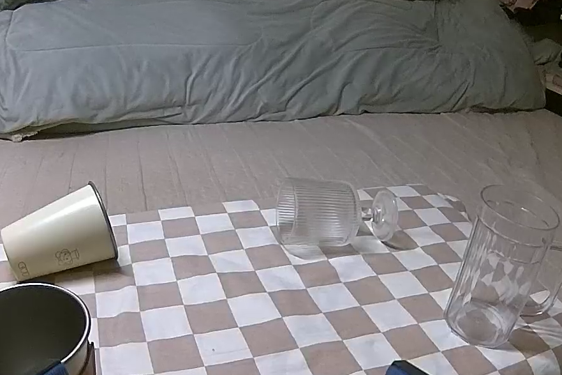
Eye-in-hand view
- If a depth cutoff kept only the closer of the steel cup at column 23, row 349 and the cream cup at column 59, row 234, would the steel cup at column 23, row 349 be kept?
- yes
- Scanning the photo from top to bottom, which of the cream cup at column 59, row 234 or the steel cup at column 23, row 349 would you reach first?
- the cream cup
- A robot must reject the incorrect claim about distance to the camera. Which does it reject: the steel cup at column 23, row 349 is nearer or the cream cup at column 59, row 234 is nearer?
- the cream cup is nearer
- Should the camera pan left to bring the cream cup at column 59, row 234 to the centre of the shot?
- yes
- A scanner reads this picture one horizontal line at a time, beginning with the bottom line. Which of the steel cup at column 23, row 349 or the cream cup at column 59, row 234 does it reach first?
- the steel cup
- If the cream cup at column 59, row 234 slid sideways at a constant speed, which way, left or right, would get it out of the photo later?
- right
